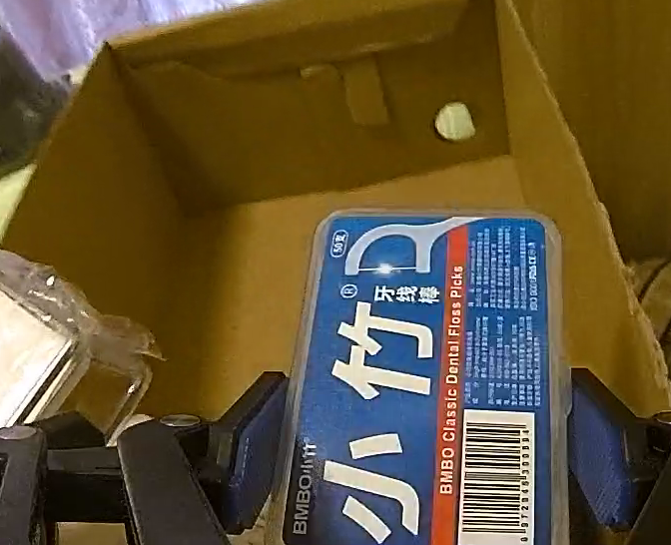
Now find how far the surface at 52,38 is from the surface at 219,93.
My estimate is 1.30 meters.
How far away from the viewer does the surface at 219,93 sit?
Maybe 0.39 meters.
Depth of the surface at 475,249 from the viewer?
Looks like 0.14 meters.
